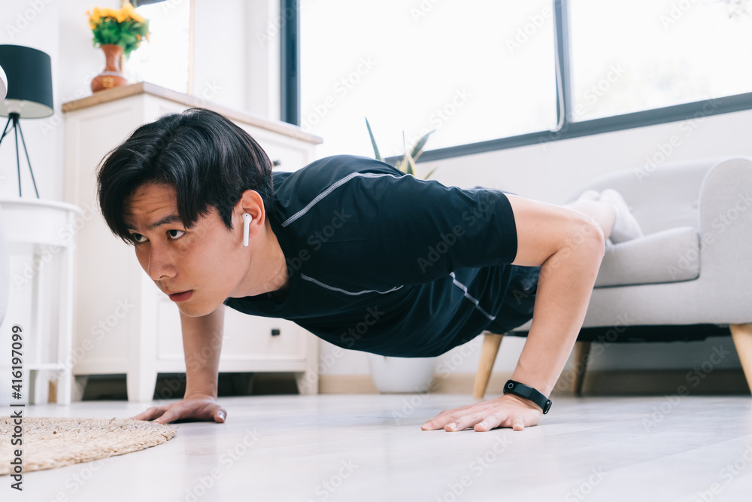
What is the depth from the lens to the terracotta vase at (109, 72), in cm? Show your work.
Opposite edges: (108, 44), (108, 88)
Actual span parallel to the image plane ≈ 18.1 cm
Span in pixels = 88 − 44 = 44 px
Focal length ≈ 670 px
Depth = focal length × actual span / span in pixels = 670 × 18.1 / 44 = 275.6 cm
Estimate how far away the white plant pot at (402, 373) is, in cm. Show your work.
Opposite edges: (369, 368), (435, 371)
Actual span parallel to the image plane ≈ 26.9 cm
Span in pixels = √((435 − 369)² + (371 − 368)²) = 66 px
Depth = focal length × actual span / span in pixels = 670 × 26.9 / 66 = 273.1 cm
